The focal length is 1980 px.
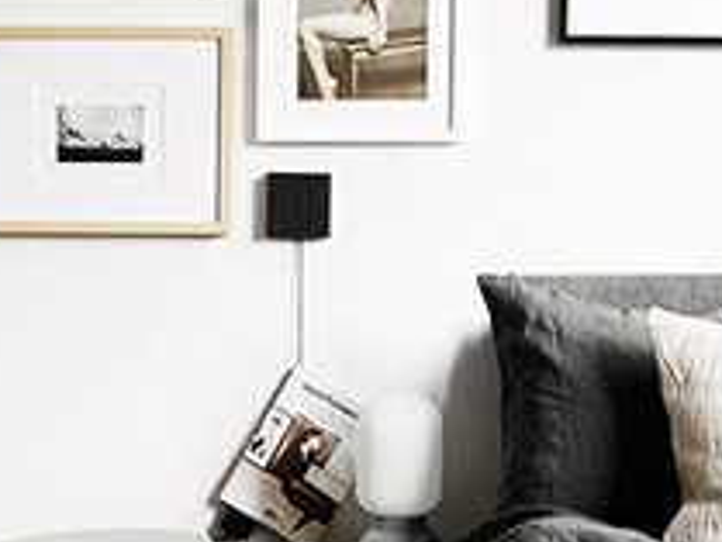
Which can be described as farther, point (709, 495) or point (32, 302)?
point (32, 302)

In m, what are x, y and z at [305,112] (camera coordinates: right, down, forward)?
(-0.09, -0.27, 3.31)

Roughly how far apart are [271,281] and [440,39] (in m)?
0.50

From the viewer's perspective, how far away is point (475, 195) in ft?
10.9

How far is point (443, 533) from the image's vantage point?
11.0 ft

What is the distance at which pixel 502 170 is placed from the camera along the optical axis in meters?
3.31

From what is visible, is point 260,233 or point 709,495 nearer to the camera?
point 709,495

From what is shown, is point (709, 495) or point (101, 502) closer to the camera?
point (709, 495)

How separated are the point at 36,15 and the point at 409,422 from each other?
3.09 ft

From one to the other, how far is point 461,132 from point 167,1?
0.54m

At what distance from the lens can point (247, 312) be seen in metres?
3.36

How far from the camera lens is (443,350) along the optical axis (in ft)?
10.9

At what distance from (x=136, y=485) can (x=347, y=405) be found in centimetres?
39

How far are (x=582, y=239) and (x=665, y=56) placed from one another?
13.3 inches

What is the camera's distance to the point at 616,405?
3.00 meters

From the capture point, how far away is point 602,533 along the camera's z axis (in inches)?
108

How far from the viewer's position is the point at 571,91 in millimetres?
3287

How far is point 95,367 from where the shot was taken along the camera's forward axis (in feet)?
11.1

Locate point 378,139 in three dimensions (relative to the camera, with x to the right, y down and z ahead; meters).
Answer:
(0.03, -0.22, 3.30)

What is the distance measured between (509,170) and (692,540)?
0.79 m

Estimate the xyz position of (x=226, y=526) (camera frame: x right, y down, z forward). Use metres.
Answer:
(-0.22, 0.43, 3.38)
